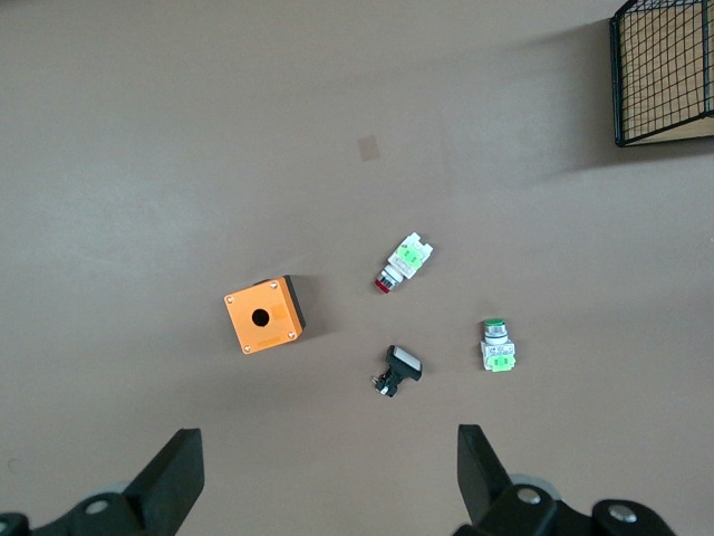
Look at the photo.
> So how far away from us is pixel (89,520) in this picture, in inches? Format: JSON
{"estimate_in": 3.9}
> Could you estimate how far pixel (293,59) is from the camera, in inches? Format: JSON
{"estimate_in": 21.5}
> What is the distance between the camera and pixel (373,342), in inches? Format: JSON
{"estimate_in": 23.0}
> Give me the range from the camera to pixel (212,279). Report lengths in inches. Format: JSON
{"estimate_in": 23.0}
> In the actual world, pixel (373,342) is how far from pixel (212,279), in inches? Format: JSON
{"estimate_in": 9.2}
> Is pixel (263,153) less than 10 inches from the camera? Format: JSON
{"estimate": false}
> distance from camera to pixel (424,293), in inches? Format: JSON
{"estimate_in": 22.6}
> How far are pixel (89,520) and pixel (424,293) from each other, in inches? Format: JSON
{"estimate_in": 19.6}
